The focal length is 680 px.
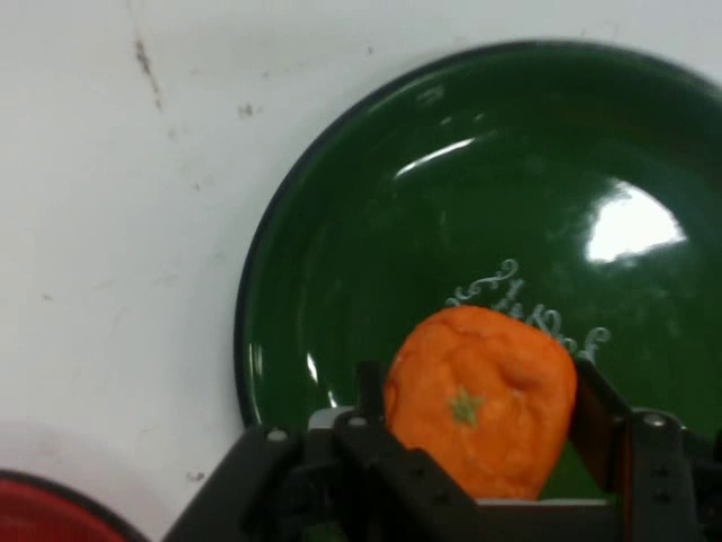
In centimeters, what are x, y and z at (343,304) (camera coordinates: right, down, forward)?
(-0.8, 1.5, 29.1)

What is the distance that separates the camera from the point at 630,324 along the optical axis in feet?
0.893

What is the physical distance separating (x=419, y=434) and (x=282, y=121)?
199 millimetres

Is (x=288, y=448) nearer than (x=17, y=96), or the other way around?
(x=288, y=448)

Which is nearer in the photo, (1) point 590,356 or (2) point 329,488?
(2) point 329,488

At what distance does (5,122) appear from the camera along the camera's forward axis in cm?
34.1

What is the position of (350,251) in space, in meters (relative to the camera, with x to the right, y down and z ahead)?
(-0.005, -0.008, 0.294)

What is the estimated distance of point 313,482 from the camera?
0.128m

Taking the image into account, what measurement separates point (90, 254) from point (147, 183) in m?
0.042

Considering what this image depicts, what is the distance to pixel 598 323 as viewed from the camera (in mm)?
274

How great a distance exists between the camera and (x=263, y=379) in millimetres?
272

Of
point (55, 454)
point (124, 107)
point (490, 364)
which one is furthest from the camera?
point (124, 107)

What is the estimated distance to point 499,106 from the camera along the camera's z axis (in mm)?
291

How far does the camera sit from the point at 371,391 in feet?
0.505

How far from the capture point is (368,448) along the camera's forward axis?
122mm

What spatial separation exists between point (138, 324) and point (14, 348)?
60 mm

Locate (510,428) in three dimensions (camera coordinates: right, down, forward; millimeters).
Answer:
(34, 36, 158)

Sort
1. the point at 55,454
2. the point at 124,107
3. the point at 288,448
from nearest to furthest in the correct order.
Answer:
the point at 288,448
the point at 55,454
the point at 124,107

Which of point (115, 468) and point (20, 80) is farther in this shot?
point (20, 80)

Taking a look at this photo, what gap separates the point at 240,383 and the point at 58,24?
21.5 cm

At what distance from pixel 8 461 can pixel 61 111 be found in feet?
0.545

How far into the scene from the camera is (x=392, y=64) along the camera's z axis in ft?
1.035

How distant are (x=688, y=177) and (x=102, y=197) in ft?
0.847
